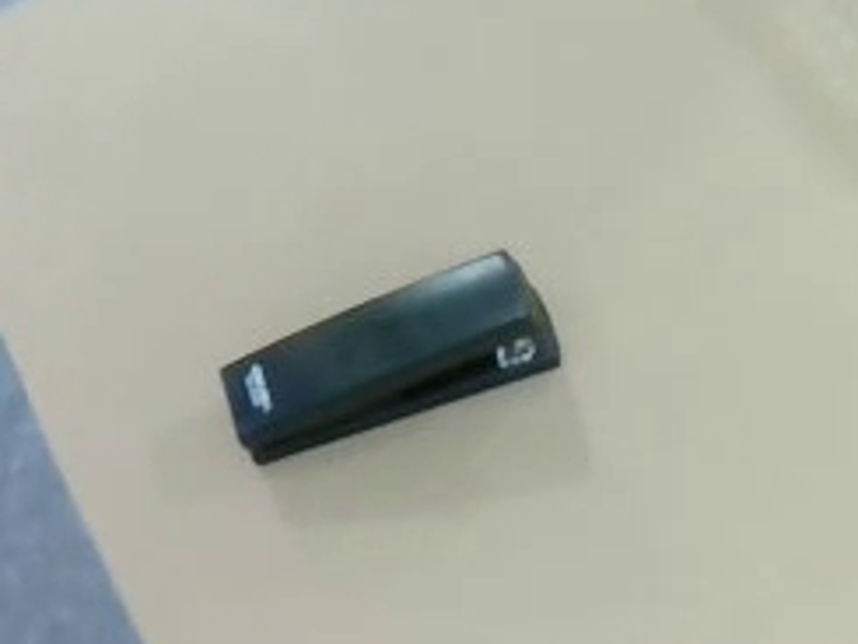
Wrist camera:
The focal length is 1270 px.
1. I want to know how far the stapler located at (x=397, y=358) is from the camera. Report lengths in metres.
Around 0.430 m.
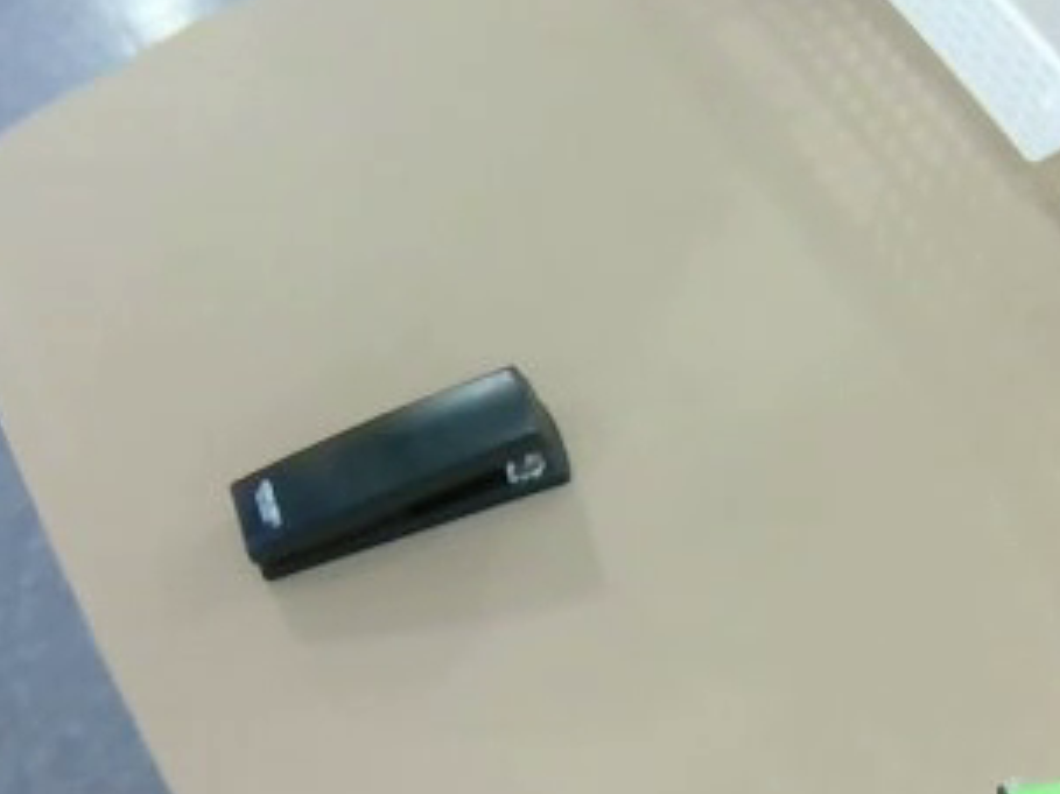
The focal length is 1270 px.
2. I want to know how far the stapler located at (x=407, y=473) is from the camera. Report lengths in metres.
Around 0.430 m.
